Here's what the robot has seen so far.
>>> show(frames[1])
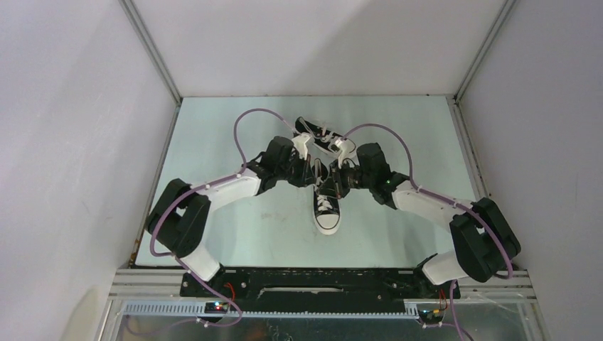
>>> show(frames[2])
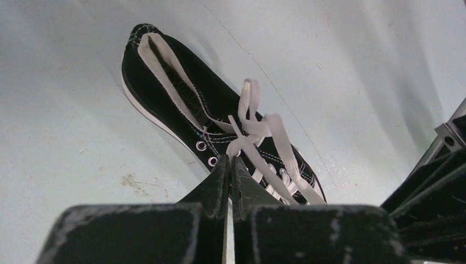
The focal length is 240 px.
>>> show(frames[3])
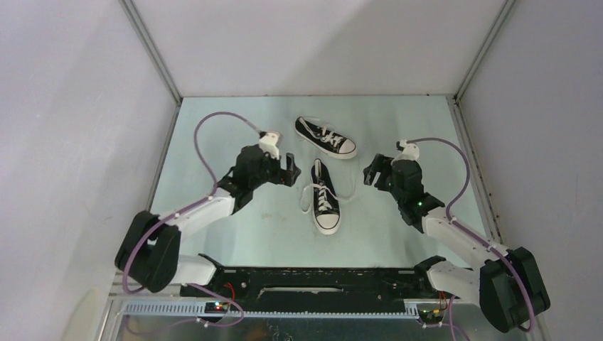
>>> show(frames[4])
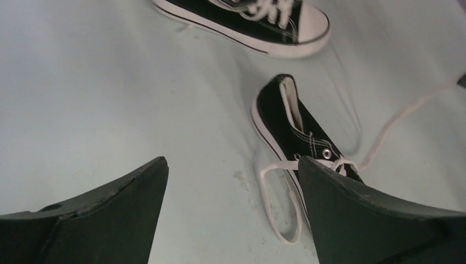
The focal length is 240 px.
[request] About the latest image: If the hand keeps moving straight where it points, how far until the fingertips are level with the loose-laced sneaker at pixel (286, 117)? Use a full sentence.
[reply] The fingertips would come level with the loose-laced sneaker at pixel (286, 117) after a forward move of 94 mm.
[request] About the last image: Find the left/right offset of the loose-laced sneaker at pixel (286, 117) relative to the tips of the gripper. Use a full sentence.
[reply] Laterally, the loose-laced sneaker at pixel (286, 117) lies away from the gripper tips by 59 mm right.
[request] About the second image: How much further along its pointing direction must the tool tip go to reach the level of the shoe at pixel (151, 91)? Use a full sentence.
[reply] Measured along the approach axis, the fingertips are short of the shoe at pixel (151, 91) by 43 mm.
